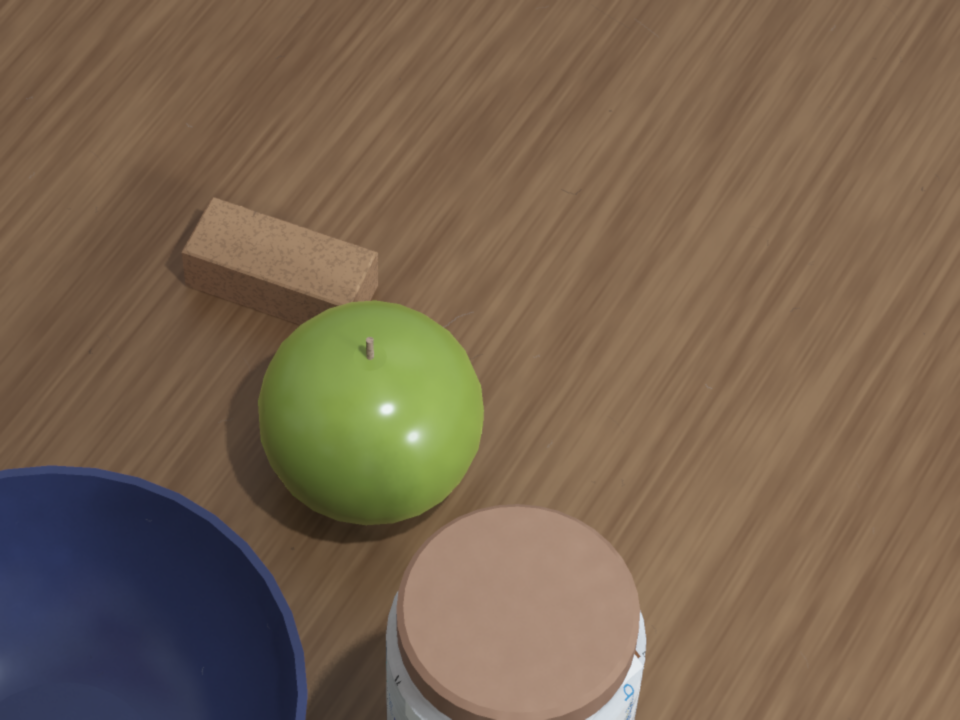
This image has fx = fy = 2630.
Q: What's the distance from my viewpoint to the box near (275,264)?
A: 94.9 cm
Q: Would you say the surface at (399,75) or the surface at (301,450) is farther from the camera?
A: the surface at (399,75)
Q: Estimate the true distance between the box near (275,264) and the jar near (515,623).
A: 23.1 cm
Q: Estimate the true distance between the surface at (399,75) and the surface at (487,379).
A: 14.4 cm
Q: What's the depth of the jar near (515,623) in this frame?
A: 76.5 cm
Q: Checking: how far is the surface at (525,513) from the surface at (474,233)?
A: 22.4 cm
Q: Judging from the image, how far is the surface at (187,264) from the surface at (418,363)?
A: 12.6 cm
